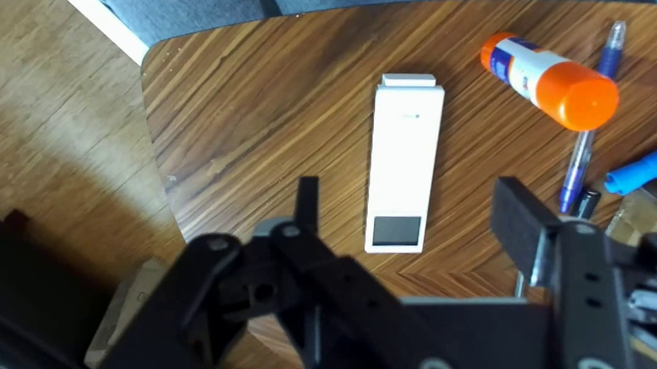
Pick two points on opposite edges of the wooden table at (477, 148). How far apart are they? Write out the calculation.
Real span ≈ 35.9 cm
Edges: (153, 148), (654, 148)
Span in the image = 654 - 153 = 501 px
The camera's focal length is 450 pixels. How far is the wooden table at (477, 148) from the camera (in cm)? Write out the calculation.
Depth = focal length * real span / span in the image = 450 * 35.9 / 501 = 32.2 cm
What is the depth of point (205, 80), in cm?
29.5
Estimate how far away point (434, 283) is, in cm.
37.3
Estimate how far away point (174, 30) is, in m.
0.753
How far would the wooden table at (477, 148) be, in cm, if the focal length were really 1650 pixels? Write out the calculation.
Depth = focal length * real span / span in the image = 1650 * 35.9 / 501 = 118.2 cm
